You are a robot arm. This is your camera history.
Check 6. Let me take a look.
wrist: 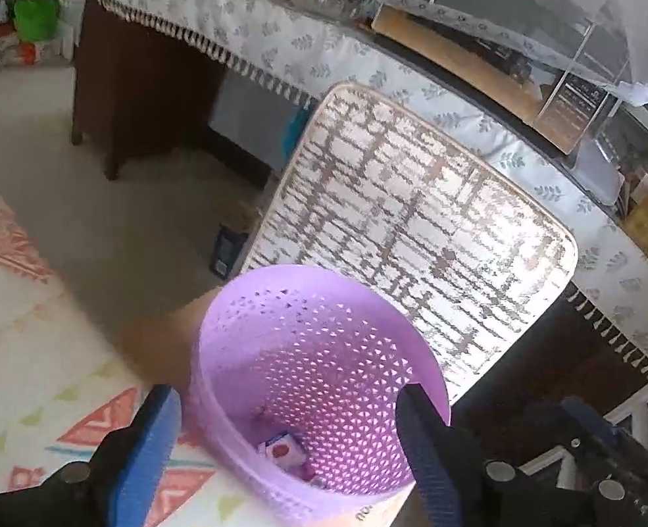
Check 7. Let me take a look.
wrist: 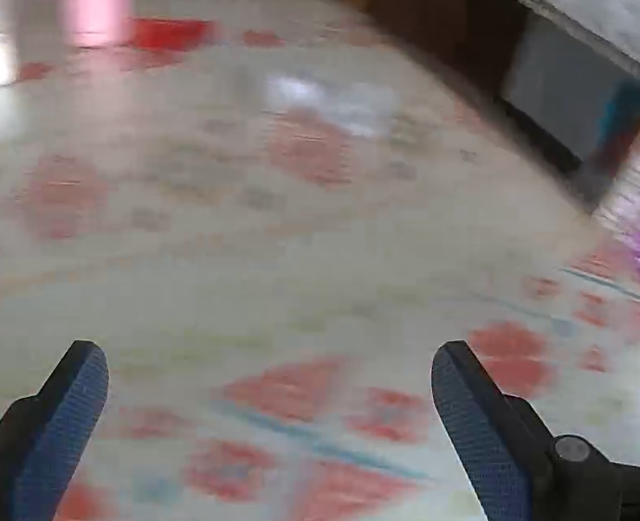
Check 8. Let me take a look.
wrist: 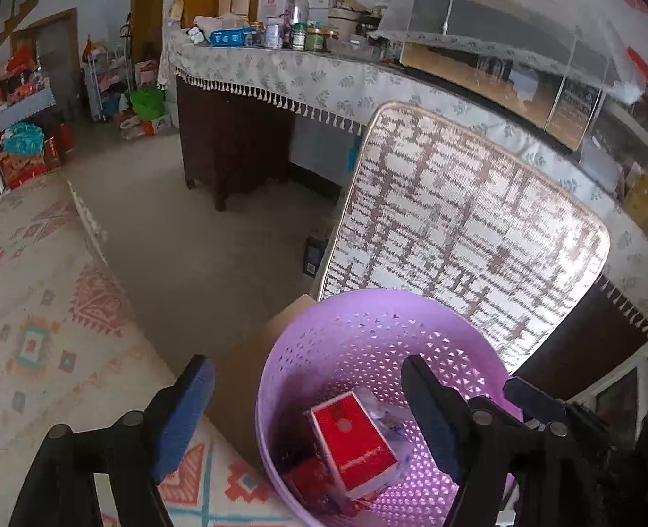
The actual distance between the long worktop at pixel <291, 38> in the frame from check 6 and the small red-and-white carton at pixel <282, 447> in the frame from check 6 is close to 0.831 m.
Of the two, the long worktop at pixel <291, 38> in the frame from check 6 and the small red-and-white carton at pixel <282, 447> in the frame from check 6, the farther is the long worktop.
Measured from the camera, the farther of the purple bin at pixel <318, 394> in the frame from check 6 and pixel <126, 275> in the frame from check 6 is pixel <126, 275> in the frame from check 6.
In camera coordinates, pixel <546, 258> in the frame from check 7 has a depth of 0.329 m.
